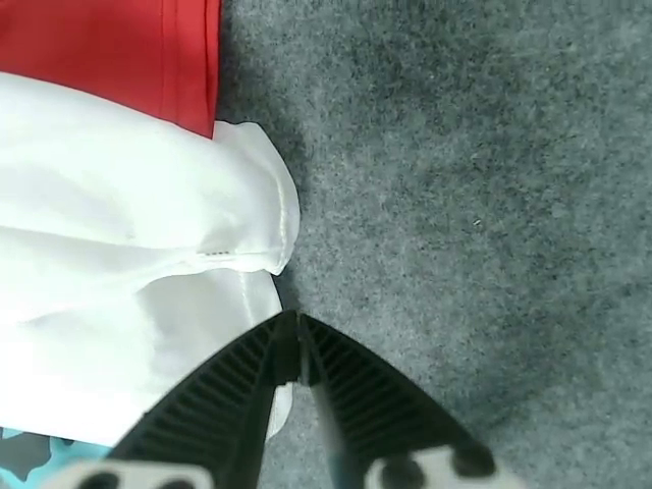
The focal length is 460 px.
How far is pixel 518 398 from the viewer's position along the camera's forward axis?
0.807 ft

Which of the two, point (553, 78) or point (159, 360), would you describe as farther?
point (553, 78)

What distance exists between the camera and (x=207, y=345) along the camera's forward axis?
17.9 cm

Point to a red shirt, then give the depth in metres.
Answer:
(111, 50), 0.178 metres

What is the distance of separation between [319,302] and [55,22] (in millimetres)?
163

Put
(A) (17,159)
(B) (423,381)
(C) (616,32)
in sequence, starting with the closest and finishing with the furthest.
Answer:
(A) (17,159) < (C) (616,32) < (B) (423,381)

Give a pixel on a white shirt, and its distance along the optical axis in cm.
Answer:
(122, 234), 14.9 cm

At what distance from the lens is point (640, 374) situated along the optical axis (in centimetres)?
24.0

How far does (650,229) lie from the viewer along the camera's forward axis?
22.2cm

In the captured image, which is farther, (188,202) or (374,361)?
(188,202)

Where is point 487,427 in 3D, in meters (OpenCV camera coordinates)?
(0.088, 0.098, 0.250)

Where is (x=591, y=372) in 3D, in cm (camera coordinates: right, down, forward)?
(13.9, 6.6, 24.1)

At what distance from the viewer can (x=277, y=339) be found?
11.6 cm

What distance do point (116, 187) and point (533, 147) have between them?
0.589 feet

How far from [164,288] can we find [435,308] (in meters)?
0.135

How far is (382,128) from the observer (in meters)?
0.216

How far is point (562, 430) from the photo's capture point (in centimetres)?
24.9

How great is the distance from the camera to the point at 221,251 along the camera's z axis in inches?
6.40

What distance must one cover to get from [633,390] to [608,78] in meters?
0.159
